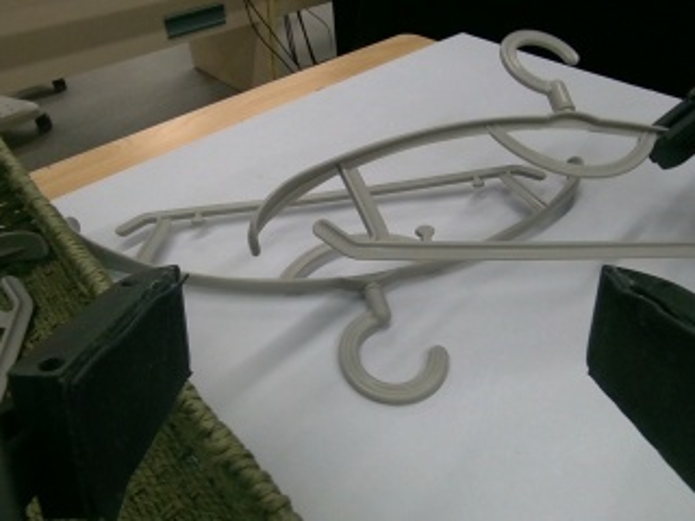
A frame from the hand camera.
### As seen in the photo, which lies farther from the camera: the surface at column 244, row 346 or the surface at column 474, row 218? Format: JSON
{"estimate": "surface at column 474, row 218"}

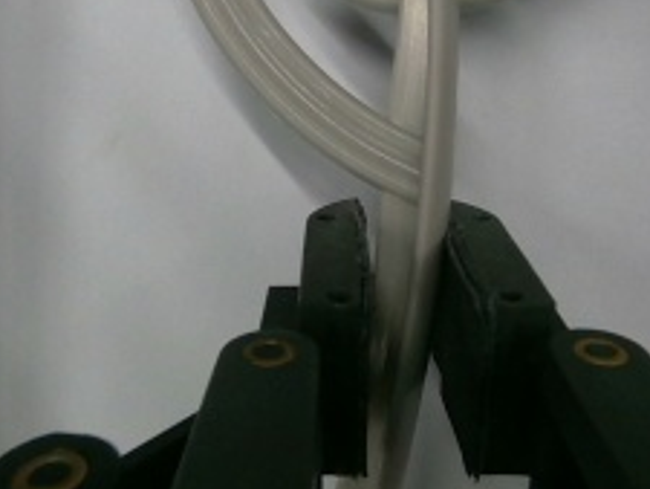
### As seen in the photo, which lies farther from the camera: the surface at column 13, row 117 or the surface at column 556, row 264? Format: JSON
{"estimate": "surface at column 13, row 117"}

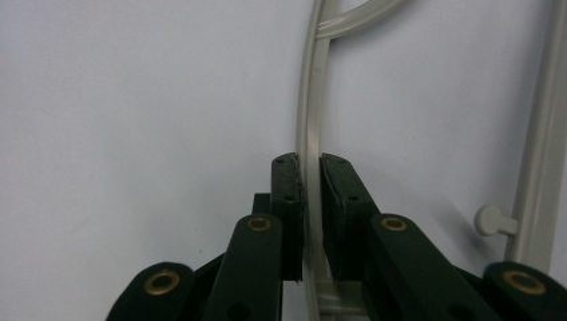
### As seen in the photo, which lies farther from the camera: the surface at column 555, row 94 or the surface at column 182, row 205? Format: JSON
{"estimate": "surface at column 182, row 205"}

